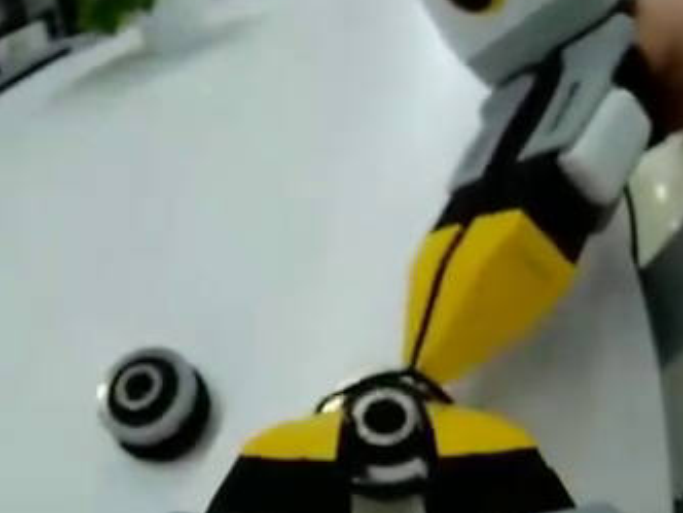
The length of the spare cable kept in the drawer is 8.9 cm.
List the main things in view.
A robot arm with yellow and black parts, two round ringed objects, a white tabletop and some blurry greenery.
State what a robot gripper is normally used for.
Grasping and moving objects
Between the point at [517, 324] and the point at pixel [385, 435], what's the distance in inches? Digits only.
2.0
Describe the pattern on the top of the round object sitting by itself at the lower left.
Concentric dark and light rings
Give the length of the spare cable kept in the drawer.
8.9 cm
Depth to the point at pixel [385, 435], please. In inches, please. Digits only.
4.8
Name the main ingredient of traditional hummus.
Chickpeas
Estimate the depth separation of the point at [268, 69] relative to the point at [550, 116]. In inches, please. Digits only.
13.6
